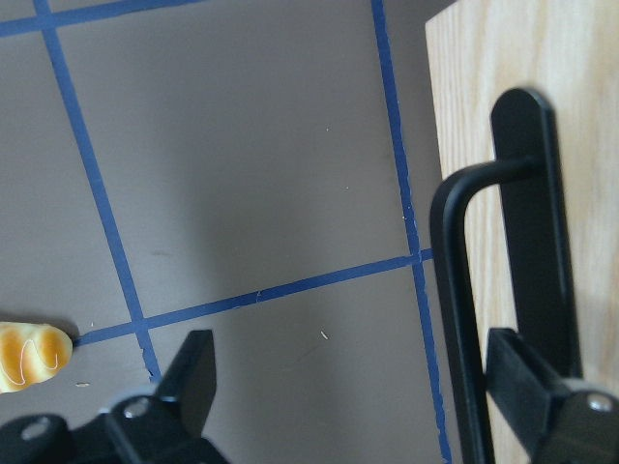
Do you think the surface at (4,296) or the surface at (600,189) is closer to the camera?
the surface at (600,189)
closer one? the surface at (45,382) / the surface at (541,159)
the surface at (541,159)
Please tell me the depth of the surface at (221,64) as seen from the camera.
13.4 inches
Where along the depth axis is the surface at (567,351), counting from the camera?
7.2 inches
